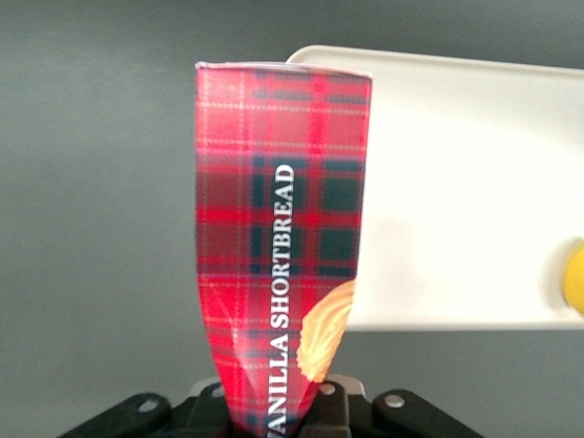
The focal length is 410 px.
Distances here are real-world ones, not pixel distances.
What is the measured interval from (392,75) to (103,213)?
0.965ft

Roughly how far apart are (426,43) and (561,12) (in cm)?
13.8

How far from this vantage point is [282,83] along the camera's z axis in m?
0.083

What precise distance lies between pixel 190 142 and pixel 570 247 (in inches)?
16.09

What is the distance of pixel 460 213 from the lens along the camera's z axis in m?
0.406

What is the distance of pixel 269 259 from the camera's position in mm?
90

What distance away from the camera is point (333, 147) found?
8.6 cm

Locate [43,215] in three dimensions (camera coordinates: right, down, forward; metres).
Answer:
(-0.220, -0.003, 0.370)

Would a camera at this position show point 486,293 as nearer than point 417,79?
No

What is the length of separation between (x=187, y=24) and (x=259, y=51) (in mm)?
65

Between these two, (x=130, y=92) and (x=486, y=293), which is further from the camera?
(x=486, y=293)

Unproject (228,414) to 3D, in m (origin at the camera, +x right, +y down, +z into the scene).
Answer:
(-0.016, 0.051, 0.105)

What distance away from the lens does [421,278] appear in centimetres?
41.5

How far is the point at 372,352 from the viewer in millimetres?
424

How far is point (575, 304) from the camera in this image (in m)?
0.421

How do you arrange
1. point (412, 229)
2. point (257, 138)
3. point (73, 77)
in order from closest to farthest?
point (257, 138) < point (73, 77) < point (412, 229)

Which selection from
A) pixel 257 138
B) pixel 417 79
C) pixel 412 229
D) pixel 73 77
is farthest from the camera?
pixel 412 229

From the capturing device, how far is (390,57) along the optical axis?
374 millimetres

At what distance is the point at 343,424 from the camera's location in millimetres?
95

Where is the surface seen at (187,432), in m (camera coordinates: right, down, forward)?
(-0.024, 0.048, 0.092)

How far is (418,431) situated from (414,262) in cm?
33.1

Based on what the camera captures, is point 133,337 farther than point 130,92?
Yes
